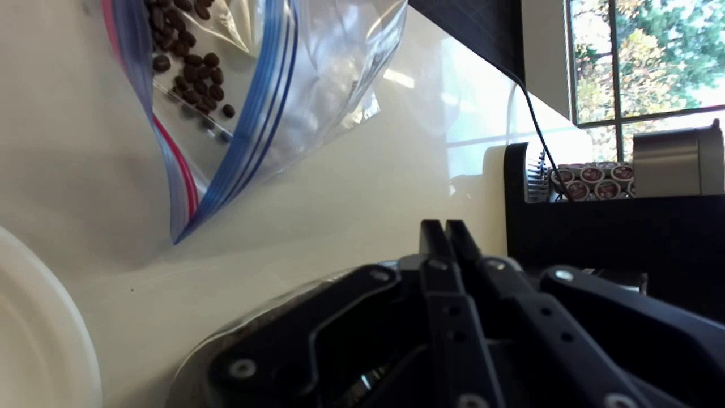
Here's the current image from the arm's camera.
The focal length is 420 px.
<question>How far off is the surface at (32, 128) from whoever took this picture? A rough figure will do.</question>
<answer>Looks like 19cm.</answer>
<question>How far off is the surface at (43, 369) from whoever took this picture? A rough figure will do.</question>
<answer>Looks like 18cm.</answer>
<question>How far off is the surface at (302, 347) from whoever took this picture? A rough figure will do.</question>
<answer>Looks like 9cm.</answer>
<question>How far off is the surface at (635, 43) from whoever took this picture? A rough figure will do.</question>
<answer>Looks like 375cm.</answer>
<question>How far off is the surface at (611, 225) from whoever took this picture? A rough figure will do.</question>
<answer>Looks like 69cm.</answer>
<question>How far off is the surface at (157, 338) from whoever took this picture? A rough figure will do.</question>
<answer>Looks like 23cm.</answer>
